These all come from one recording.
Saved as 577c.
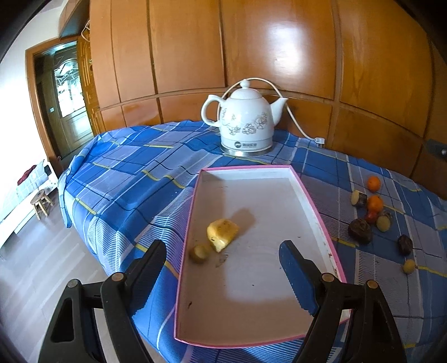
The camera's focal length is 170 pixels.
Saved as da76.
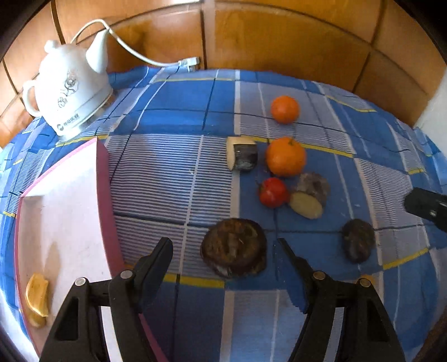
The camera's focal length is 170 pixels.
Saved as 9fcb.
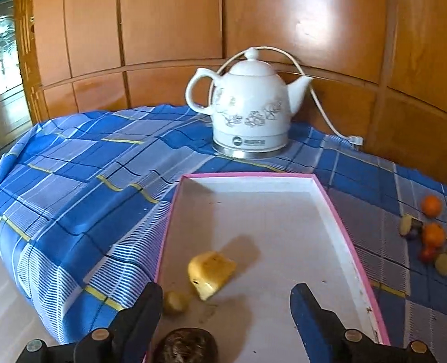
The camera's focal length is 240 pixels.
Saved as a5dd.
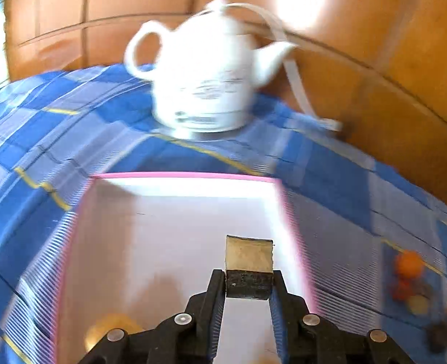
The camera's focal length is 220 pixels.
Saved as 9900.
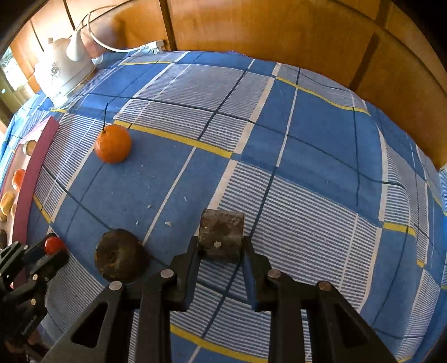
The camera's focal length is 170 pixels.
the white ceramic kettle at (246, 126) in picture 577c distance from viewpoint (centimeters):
38.0
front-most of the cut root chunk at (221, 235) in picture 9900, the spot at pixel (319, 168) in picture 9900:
cut root chunk at (221, 235) in picture 9900
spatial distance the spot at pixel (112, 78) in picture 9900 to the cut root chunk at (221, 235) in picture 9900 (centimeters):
35.6
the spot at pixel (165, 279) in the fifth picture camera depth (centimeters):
7.2
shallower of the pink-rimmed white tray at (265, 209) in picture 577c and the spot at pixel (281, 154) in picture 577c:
pink-rimmed white tray at (265, 209) in picture 577c
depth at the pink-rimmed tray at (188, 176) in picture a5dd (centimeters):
21.0
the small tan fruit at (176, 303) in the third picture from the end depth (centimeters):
17.2
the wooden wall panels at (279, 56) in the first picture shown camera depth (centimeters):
37.9
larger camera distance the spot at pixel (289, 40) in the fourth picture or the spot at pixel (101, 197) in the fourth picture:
spot at pixel (289, 40) in the fourth picture
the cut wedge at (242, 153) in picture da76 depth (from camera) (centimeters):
14.4
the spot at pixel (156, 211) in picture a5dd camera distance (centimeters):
20.4
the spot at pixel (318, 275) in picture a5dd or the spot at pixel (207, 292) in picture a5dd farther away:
spot at pixel (318, 275) in picture a5dd
